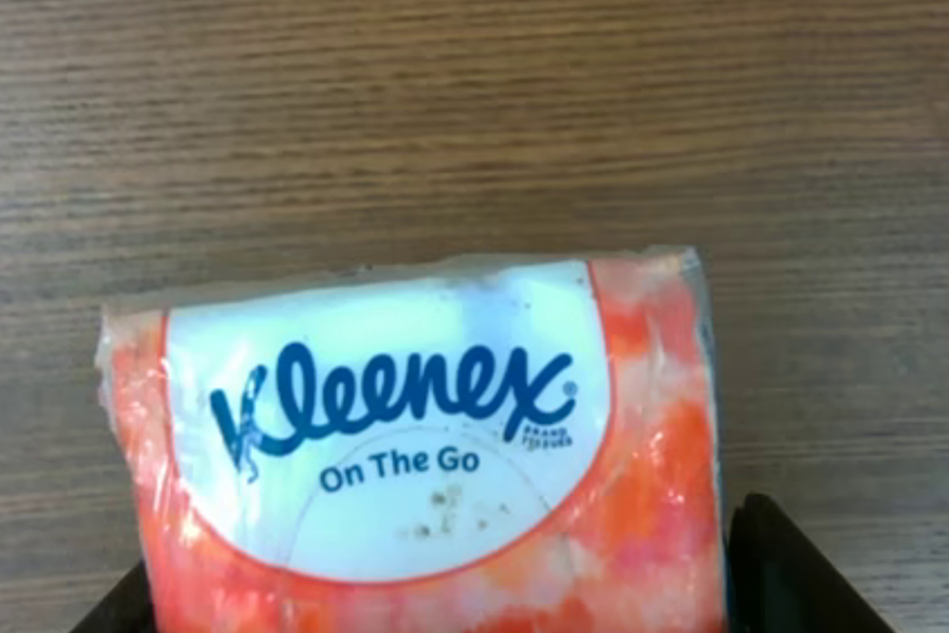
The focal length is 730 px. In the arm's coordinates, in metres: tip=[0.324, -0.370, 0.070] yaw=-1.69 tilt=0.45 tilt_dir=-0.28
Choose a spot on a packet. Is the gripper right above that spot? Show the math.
Packet: at (416, 436)
Going straight down, the gripper lands at: (492, 549)
Gap right in the picture: about -0.009 m
Gap up in the picture: about 0.021 m
Picture right, in the arm's axes = (cos(yaw), sin(yaw)) = (cos(-1.69), sin(-1.69)) = (-0.119, -0.993)
Picture up, in the arm's axes = (-sin(yaw), cos(yaw)) = (0.993, -0.119)
Move = gap right * picture right + gap up * picture up = -0.009 * (-0.119, -0.993) + 0.021 * (0.993, -0.119) = (0.022, 0.006) m
Goal = tip + move = (0.324, -0.370) + (0.022, 0.006) = (0.346, -0.364) m
Length of the move = sqrt(0.022^2 + 0.006^2) = 0.023 m
Lined up (within 0.02 m)? 0.023 >= 0.02, so no
